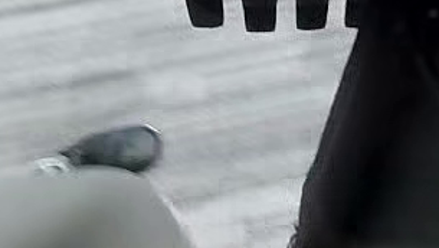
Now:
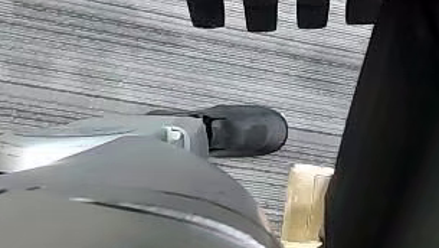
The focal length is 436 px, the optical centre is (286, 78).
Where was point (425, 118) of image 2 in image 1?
on the gripper
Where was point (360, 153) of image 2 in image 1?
on the gripper
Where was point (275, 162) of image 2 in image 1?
out of view
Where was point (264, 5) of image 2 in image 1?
on the gripper
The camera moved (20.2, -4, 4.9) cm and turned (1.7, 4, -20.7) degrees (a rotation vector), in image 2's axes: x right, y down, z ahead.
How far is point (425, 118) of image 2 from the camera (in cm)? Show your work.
Same point in image 1: it moves with the camera, so can't triangulate
Estimated depth ≈ 5.2 cm
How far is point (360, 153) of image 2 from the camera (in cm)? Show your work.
Same point in image 1: it moves with the camera, so can't triangulate
Estimated depth ≈ 6.4 cm
